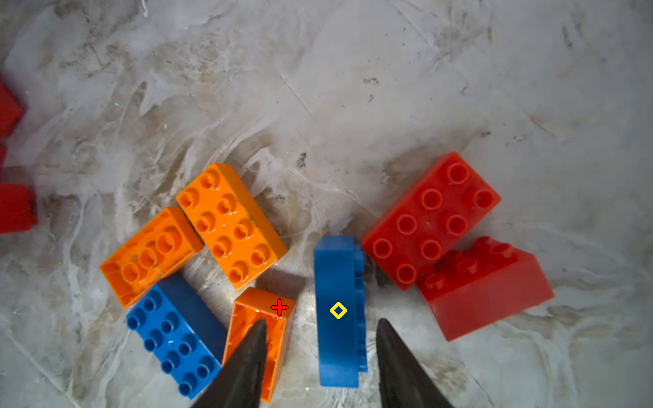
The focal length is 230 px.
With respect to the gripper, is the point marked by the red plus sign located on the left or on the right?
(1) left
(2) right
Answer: 1
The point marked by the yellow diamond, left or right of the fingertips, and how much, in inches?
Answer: right by 0.4 inches
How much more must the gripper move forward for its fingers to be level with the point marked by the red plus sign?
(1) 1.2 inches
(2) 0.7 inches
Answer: 1
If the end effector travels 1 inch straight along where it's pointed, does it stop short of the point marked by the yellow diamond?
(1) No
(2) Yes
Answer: 1
